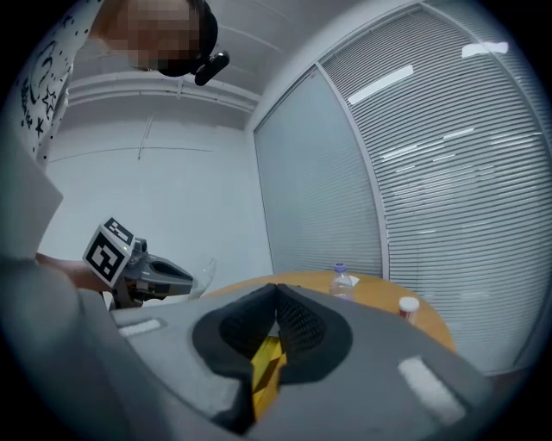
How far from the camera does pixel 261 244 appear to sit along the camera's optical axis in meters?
1.510

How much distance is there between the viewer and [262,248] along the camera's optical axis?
4.940ft

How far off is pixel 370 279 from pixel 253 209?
4.596 ft

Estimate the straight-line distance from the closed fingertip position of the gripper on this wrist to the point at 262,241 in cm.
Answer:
142.1

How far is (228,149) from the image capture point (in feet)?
5.364

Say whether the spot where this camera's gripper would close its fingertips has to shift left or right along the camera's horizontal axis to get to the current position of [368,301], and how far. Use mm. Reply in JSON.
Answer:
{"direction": "right", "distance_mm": 355}

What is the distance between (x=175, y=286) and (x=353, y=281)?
2.335 ft

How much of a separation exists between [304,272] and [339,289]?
1.958 ft

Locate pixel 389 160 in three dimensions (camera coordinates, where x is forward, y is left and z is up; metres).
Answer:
(0.535, -0.597, 0.308)

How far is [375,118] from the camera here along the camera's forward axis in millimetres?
539

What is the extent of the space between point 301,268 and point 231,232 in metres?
0.862

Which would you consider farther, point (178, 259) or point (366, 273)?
point (178, 259)

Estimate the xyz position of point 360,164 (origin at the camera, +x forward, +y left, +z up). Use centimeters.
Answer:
(66.5, -49.6, 32.2)

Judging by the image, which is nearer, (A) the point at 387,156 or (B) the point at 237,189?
(A) the point at 387,156

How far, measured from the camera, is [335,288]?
32.3cm

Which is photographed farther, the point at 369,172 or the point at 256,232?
the point at 256,232

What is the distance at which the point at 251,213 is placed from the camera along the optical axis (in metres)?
1.630

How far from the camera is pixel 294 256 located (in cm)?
116.1

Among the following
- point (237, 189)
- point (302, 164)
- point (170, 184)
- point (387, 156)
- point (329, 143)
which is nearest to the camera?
point (387, 156)

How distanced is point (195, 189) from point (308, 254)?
135.1cm

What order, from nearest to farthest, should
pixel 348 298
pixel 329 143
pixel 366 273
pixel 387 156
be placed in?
pixel 348 298, pixel 387 156, pixel 366 273, pixel 329 143

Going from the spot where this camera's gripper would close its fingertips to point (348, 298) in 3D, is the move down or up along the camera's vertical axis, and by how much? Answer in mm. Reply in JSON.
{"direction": "down", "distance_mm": 168}

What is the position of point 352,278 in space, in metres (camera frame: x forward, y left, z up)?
(0.594, -0.393, -0.318)

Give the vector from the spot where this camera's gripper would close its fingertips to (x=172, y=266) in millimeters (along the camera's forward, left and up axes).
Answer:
(101, 201, -43)

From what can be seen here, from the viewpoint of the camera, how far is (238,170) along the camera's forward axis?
1651 millimetres

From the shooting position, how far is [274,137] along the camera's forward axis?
1279 mm

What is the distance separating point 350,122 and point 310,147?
0.359 m
